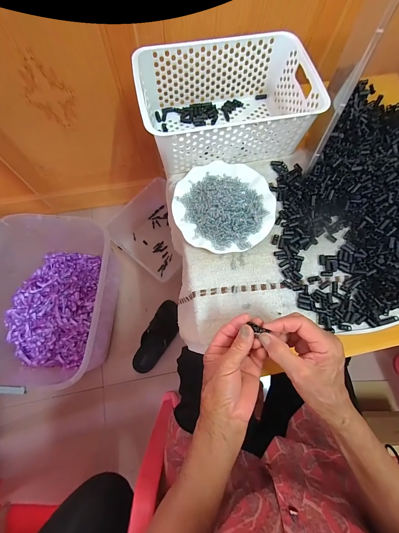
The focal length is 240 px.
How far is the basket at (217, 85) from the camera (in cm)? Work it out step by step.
Endpoints: (141, 116), (322, 82)
True span ≈ 35.7 cm
Apparent span = √((322 - 141)² + (116 - 82)²) = 184 px
Depth = focal length × true span / apparent span = 240 × 35.7 / 184 = 46.6 cm
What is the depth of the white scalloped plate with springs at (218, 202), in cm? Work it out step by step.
Endpoints: (171, 206), (276, 206)
True span ≈ 19.0 cm
Apparent span = 276 - 171 = 105 px
Depth = focal length × true span / apparent span = 240 × 19.0 / 105 = 43.4 cm
